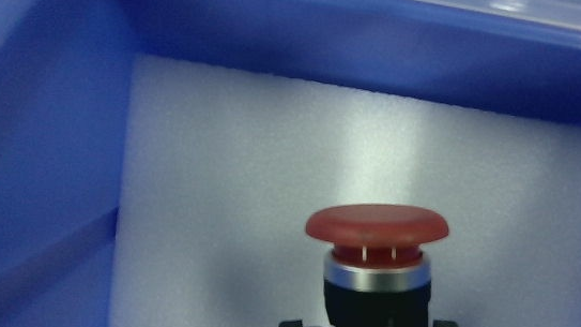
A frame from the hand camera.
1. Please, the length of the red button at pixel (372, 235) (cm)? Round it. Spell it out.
four centimetres
